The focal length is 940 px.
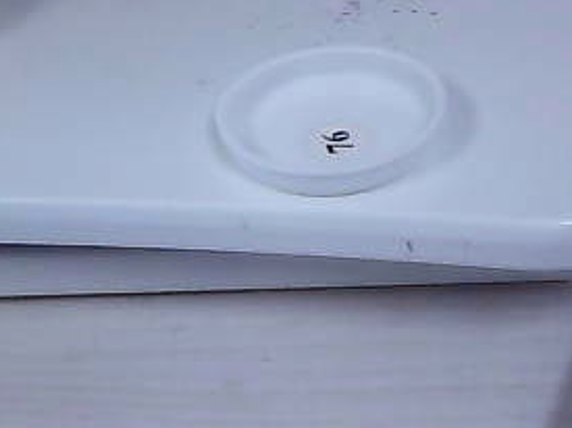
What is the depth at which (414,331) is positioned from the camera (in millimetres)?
299

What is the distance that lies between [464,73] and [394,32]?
36mm

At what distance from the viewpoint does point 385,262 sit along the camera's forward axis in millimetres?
281

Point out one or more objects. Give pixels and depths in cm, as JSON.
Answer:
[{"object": "shallow white dish", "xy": [333, 117], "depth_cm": 29.2}, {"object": "table", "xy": [115, 227], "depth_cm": 27.0}]

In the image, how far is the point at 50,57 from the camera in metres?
0.33

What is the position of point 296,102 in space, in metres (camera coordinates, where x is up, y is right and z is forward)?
(0.035, 0.003, 0.300)

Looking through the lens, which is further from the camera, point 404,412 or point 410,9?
point 410,9

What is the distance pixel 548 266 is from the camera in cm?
25.6

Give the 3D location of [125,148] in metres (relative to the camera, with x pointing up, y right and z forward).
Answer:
(0.020, -0.049, 0.288)

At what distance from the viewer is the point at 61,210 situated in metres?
0.27

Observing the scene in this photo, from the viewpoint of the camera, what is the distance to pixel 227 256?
0.951ft

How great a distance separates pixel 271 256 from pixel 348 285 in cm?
3.0

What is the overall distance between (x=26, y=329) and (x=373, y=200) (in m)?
0.13

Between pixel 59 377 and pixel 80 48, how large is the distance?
0.12 metres

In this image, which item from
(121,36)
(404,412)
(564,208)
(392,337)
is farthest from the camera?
(121,36)

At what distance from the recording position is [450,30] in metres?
0.33

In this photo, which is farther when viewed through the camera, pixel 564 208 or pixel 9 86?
pixel 9 86

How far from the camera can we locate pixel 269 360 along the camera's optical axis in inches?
11.53
